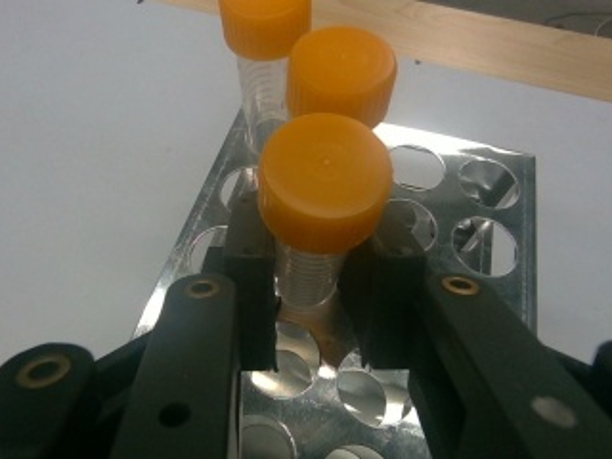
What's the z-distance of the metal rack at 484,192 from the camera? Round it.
13 cm
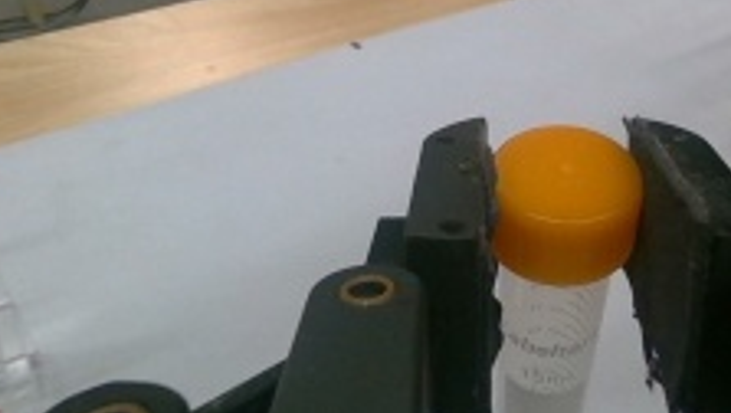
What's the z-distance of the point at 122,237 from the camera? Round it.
28 cm
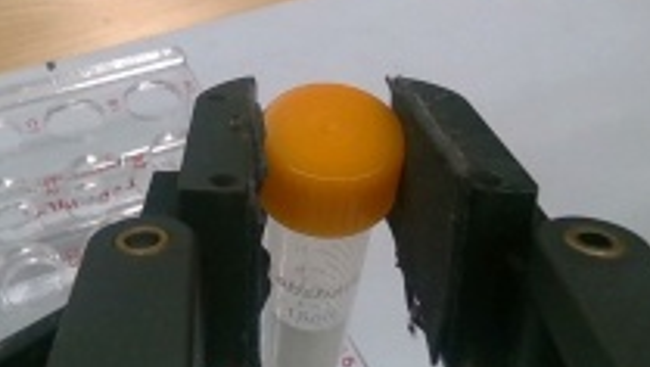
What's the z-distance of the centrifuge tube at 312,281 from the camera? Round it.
10 cm
